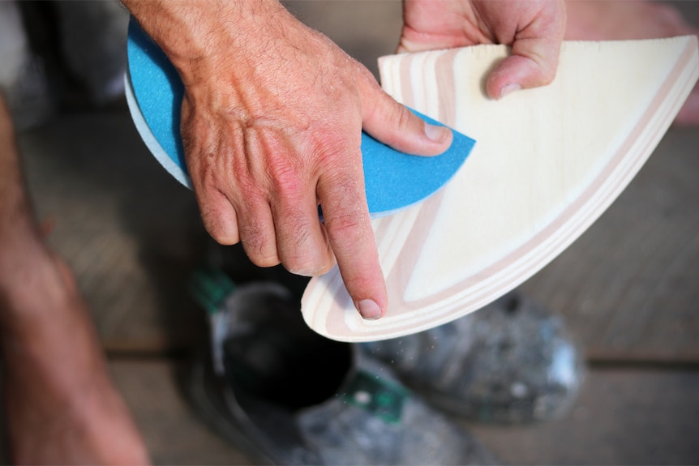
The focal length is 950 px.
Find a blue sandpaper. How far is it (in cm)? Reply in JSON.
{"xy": [378, 158], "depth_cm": 46.3}
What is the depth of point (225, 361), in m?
0.606
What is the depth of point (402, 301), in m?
0.455
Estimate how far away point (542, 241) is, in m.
0.463
